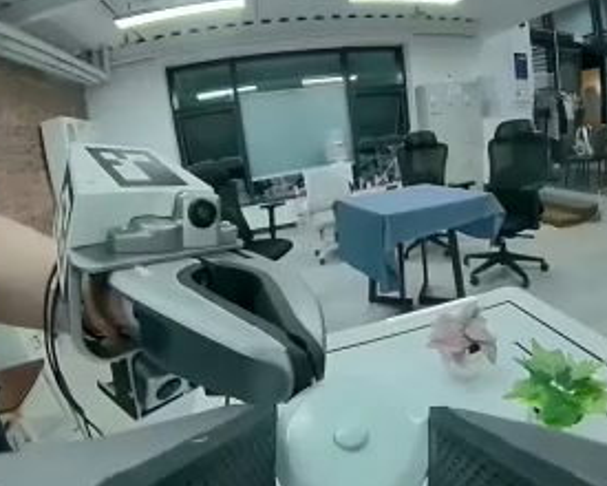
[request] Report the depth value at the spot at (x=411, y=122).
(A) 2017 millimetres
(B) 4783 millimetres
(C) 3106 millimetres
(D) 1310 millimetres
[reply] B
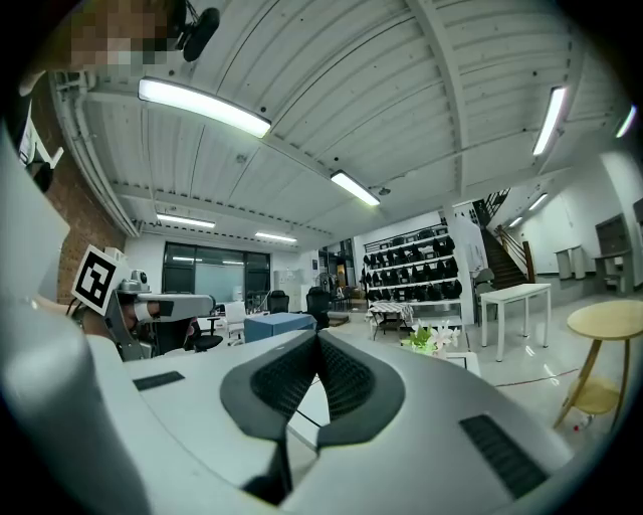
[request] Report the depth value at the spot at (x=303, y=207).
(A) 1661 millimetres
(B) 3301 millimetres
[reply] B
